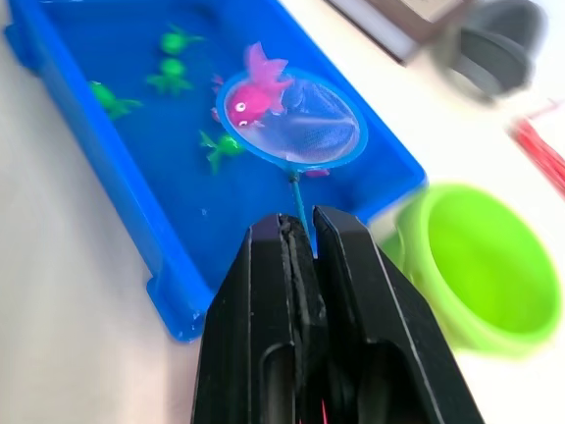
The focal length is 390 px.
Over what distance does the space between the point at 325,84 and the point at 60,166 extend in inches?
6.76

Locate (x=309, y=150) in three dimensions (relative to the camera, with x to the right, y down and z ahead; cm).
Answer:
(1.3, -3.0, 18.8)

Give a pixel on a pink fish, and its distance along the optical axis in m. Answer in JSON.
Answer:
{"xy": [253, 99], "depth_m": 0.196}

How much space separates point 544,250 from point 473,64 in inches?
12.30

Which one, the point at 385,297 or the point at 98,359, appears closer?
the point at 385,297

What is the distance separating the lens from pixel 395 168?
27.6 centimetres

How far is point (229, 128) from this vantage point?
184mm

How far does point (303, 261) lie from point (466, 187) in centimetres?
22.6

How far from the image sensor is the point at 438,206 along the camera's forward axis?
26.1 centimetres

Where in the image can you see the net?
(291, 118)

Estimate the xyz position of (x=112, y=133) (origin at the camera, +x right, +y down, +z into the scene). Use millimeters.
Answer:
(-85, -39, 189)

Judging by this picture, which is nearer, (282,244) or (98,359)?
(282,244)

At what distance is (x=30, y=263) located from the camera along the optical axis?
0.678ft

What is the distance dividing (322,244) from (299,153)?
11.4 cm

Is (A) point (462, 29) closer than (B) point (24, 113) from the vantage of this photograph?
No

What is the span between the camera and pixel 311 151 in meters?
0.187

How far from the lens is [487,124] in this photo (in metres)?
0.475

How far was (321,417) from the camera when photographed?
6.5 centimetres

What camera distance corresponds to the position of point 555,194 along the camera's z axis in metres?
0.456
